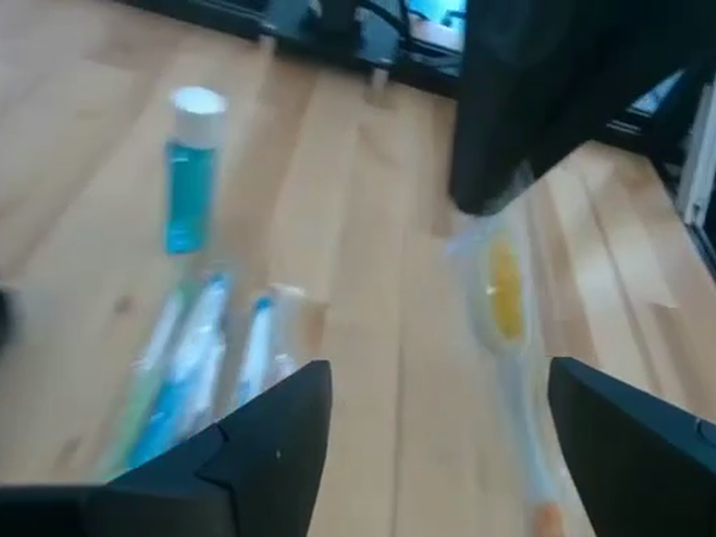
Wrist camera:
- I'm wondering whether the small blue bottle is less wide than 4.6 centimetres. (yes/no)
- yes
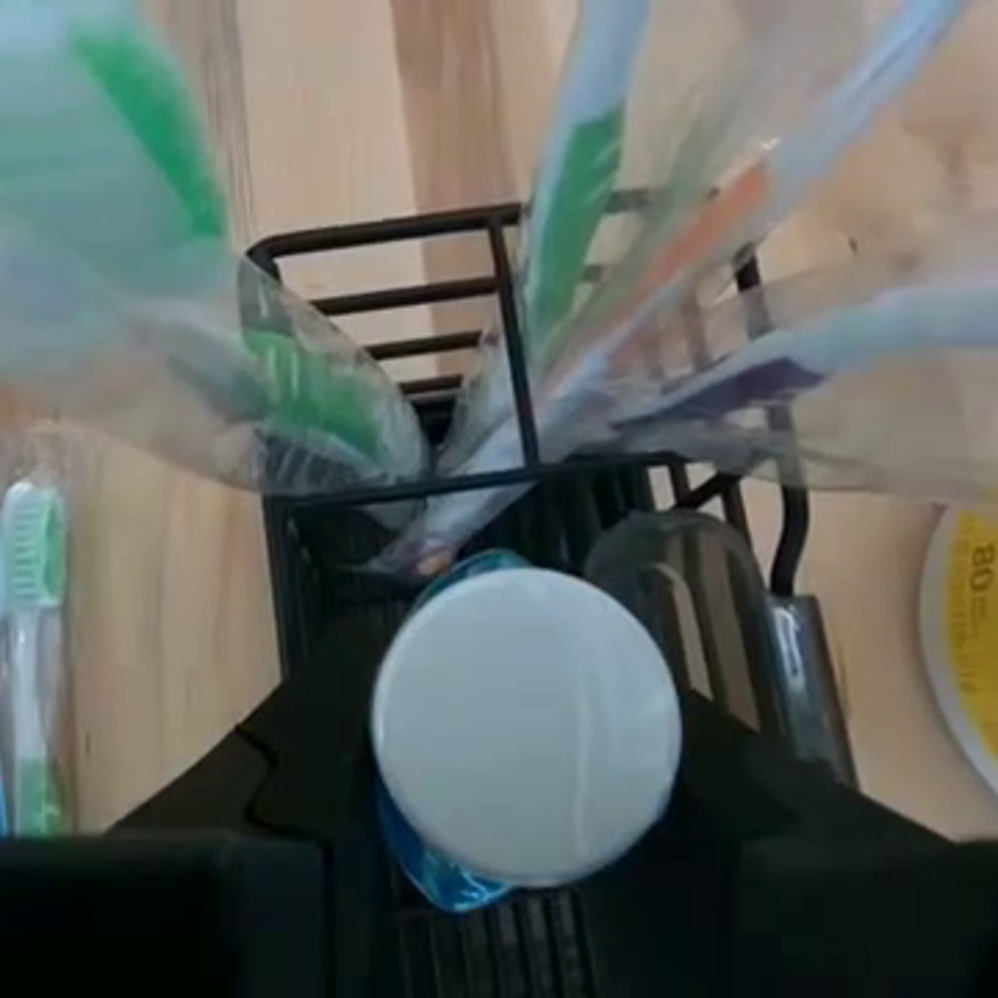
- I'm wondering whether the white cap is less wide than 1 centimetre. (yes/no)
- no
